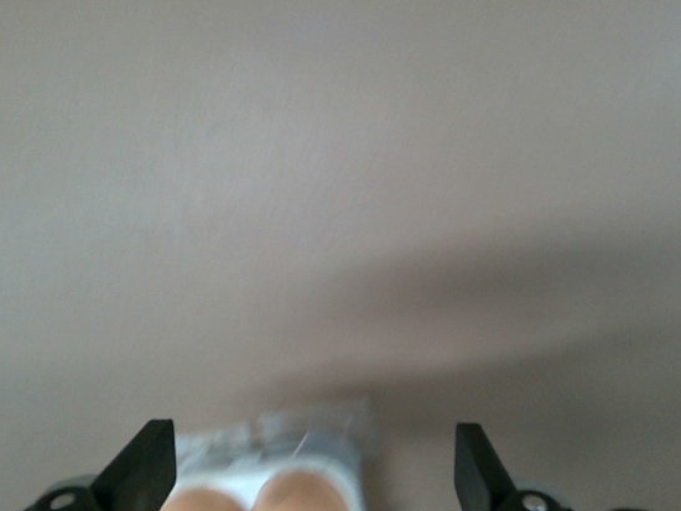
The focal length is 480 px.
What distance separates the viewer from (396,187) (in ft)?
0.744

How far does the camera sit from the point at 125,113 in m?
0.235

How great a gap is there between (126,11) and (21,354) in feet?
0.594

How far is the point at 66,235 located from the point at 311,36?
15.6cm

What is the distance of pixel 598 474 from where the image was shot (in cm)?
23.0

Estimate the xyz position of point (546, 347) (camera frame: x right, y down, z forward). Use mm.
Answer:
(99, 44, 227)

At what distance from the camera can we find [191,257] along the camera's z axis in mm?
238

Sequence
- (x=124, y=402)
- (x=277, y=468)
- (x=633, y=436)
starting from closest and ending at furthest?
1. (x=277, y=468)
2. (x=633, y=436)
3. (x=124, y=402)

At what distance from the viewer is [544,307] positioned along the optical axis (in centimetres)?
22.5

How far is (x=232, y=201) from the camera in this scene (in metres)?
0.234

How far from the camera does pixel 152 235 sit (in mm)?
239

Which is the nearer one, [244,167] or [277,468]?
[277,468]

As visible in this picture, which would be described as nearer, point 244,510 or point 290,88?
point 244,510

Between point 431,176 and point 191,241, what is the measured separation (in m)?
0.121

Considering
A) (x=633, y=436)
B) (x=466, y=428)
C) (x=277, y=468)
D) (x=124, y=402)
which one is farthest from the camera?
(x=124, y=402)

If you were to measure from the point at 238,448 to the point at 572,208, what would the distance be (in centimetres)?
19.8

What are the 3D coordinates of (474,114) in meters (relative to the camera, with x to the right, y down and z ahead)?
(0.062, -0.065, 0.221)

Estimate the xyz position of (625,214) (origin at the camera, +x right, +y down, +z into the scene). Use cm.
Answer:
(13.3, -1.9, 21.9)

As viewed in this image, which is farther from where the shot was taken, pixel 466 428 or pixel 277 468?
pixel 277 468

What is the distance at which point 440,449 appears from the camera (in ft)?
0.773

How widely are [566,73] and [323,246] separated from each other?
5.41 inches

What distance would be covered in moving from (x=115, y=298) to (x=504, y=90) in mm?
214

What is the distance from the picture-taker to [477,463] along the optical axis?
122mm
